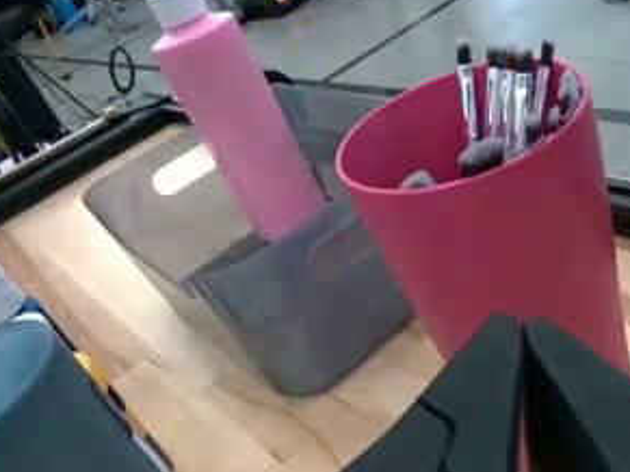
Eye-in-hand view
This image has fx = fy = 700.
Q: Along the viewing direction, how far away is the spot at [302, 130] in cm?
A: Approximately 47.1 centimetres.
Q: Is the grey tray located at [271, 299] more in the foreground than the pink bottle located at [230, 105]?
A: yes
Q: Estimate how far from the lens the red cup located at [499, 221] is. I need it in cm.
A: Maybe 17.8 centimetres.
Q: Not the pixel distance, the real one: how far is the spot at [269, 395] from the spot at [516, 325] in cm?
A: Best guess: 26.3 centimetres.
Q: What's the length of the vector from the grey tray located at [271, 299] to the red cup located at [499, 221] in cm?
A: approx 14.3 centimetres
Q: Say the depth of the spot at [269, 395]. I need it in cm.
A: 34.8 centimetres from the camera.
